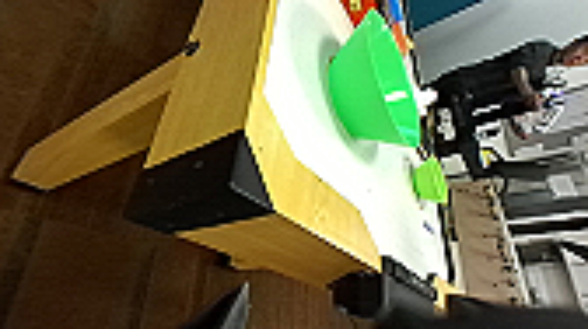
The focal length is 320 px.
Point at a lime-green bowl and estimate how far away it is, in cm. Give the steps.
Location: (369, 89)
Opposite edges: (354, 35), (386, 142)
Apparent span = sqrt((386 - 354)^2 + (142 - 35)^2) = 112 px
Actual span: about 14.5 cm
Distance = focal length * actual span / apparent span = 320 * 14.5 / 112 = 41.4 cm
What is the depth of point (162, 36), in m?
1.25
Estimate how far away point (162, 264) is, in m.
1.02
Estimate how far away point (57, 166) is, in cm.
64.1
